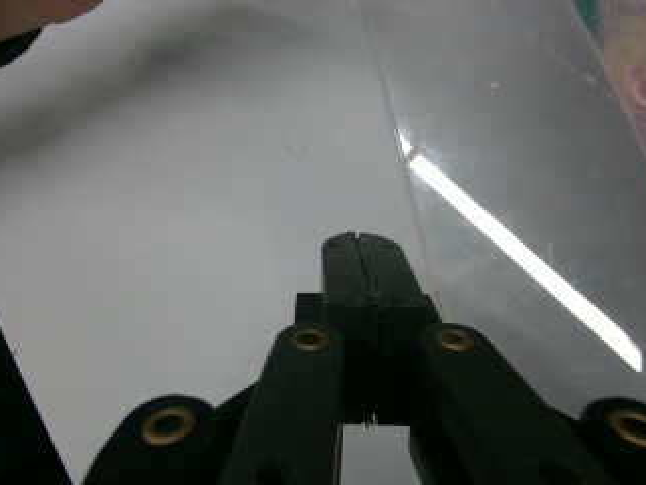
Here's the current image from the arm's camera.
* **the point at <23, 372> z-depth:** 17.8 cm
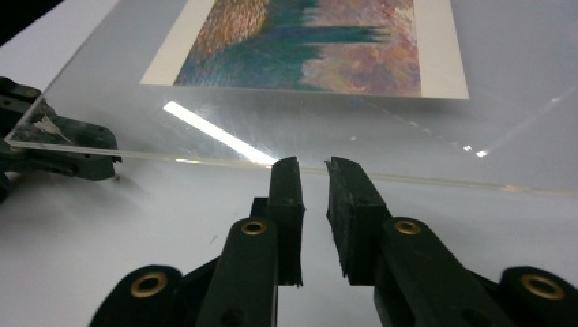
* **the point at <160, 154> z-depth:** 22.4 cm
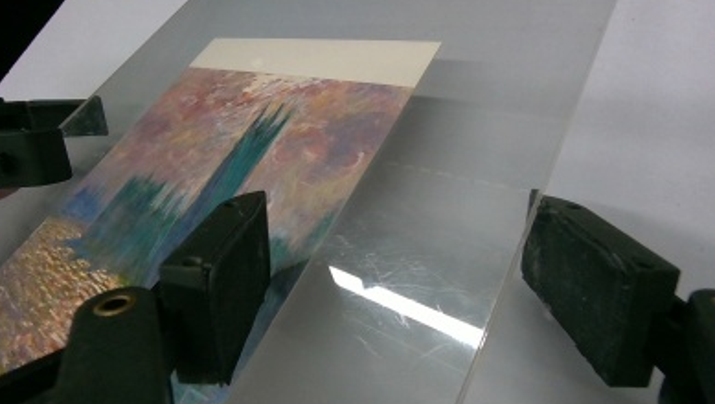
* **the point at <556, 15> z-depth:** 15.2 cm
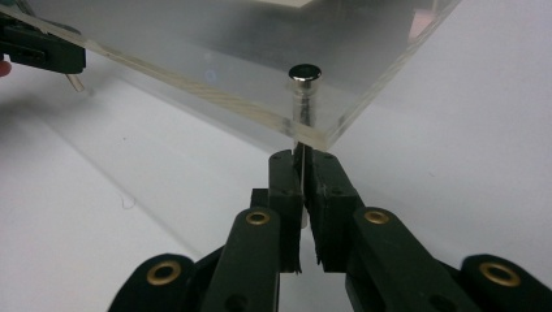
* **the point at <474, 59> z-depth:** 16.5 cm
